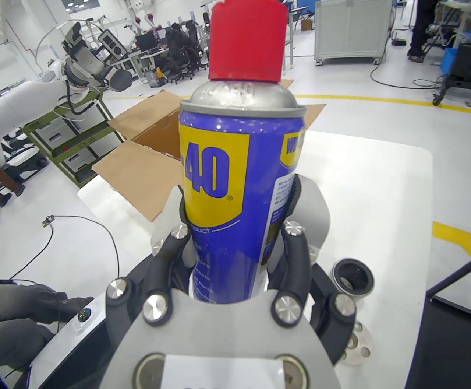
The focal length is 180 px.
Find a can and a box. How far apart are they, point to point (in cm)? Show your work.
Can: at (243, 133), depth ≈ 6.7 cm
Box: at (144, 168), depth ≈ 35.3 cm
Gap in the image plane ≈ 17.7 cm
Depth gap = 35.3 - 6.7 = 28.6 cm
Total distance = sqrt(gap in the image plane^2 + depth gap^2) = sqrt(17.7^2 + 28.6^2) = 33.6 cm
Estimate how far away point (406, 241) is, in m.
0.292
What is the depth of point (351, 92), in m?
2.035
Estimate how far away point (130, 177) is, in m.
0.345
